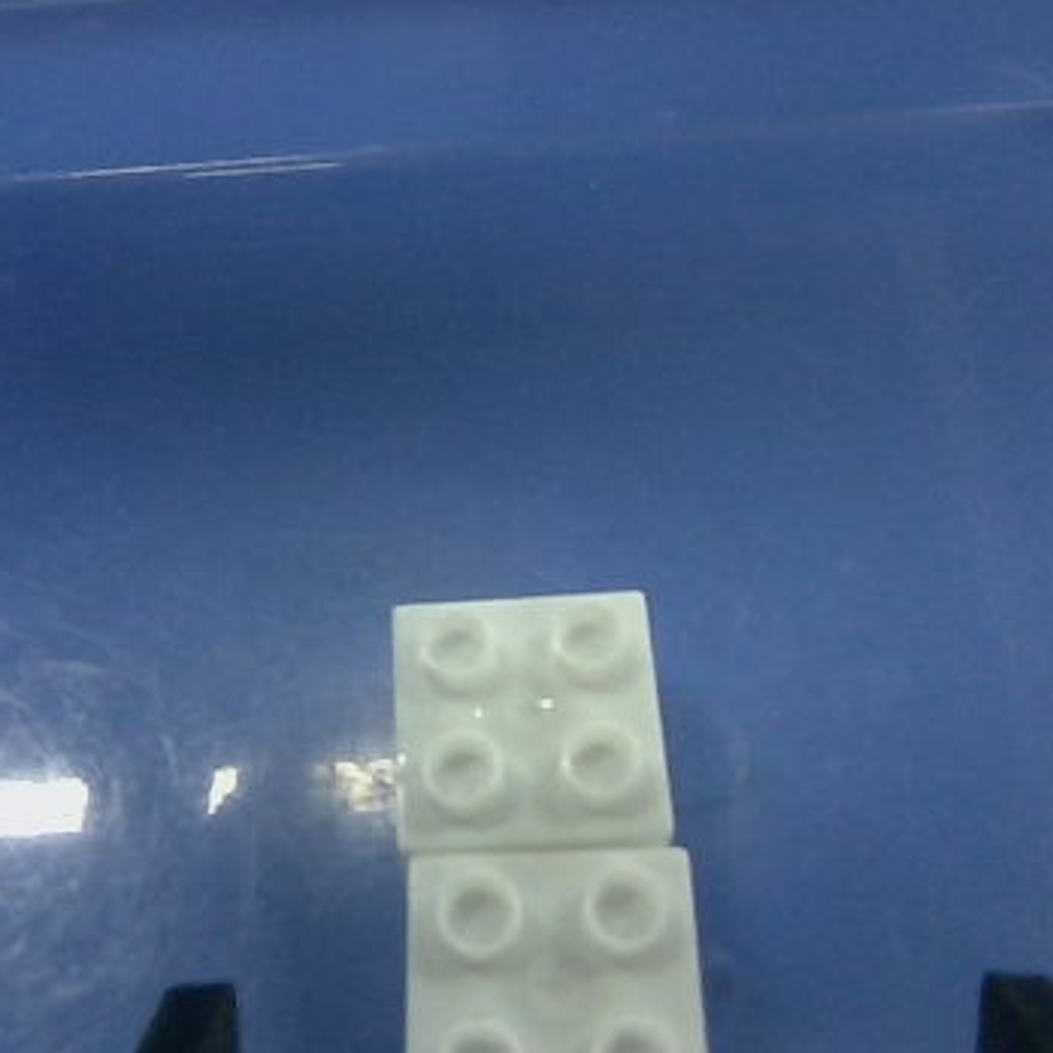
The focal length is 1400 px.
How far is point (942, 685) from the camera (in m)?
0.191
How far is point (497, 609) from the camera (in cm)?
17.4
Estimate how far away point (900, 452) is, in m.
0.211
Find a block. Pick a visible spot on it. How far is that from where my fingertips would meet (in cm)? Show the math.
Where the fingertips would meet: at (606, 1039), depth ≈ 16.0 cm
Block: at (558, 1045), depth ≈ 14.9 cm
Ahead = object depth - fingertip depth = 14.9 - 16.0 = -1.1 cm
Right of the fingertips ≈ -0.6 cm
Down from the fingertips ≈ -0.3 cm
Straight-line distance = sqrt(ahead^2 + right^2 + down^2) = sqrt((-1.1)^2 + (-0.6)^2 + (-0.3)^2) = 1.3 cm
